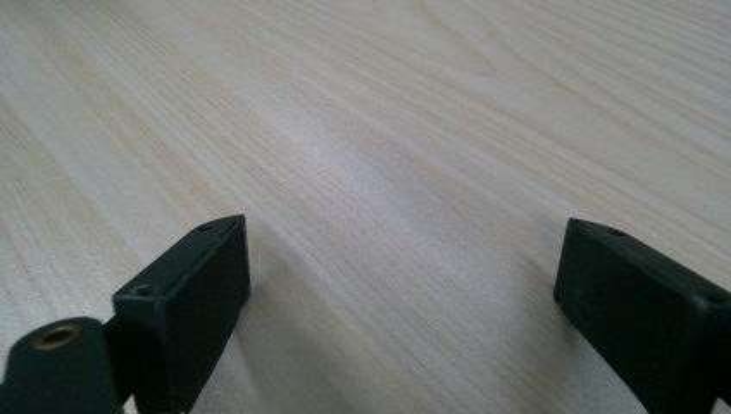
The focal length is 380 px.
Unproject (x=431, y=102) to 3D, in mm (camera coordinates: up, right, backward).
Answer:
(37, 24, -135)

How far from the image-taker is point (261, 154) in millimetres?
124

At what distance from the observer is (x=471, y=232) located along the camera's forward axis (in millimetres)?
111

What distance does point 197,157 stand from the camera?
0.123 m

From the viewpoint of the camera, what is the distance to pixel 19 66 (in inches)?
5.72

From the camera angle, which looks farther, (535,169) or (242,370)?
(535,169)

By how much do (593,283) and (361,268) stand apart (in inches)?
2.21

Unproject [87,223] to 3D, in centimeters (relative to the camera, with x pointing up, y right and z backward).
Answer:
(-0.5, -8.4, -11.2)

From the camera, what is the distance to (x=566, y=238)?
0.084 meters

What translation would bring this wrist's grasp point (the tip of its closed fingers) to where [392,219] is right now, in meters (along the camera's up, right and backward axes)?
(0.003, -0.001, 0.000)

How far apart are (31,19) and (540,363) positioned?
230 mm

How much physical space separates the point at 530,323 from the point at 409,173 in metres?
0.055

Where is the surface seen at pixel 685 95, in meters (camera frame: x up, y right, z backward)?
(0.041, 0.118, -0.137)

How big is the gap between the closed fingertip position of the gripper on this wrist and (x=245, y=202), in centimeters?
4.6

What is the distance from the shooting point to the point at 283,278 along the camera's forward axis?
0.104 m

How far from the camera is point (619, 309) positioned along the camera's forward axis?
0.069m

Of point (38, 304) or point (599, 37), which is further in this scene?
point (599, 37)

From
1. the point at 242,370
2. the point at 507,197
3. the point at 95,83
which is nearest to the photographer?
the point at 242,370

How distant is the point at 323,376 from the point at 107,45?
0.505 ft

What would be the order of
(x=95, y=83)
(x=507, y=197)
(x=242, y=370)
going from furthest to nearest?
(x=95, y=83)
(x=507, y=197)
(x=242, y=370)

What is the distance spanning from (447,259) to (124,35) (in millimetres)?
157

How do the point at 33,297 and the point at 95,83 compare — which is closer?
the point at 33,297

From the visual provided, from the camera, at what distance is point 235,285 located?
0.264ft

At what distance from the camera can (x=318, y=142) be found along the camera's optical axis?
0.414 feet

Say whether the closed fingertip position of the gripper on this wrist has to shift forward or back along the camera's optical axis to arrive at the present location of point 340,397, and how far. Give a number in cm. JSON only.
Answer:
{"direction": "back", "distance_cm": 2.2}

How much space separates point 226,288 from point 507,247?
0.253ft

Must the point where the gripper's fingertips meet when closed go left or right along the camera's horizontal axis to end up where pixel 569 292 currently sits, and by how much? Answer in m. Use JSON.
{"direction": "right", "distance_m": 0.038}
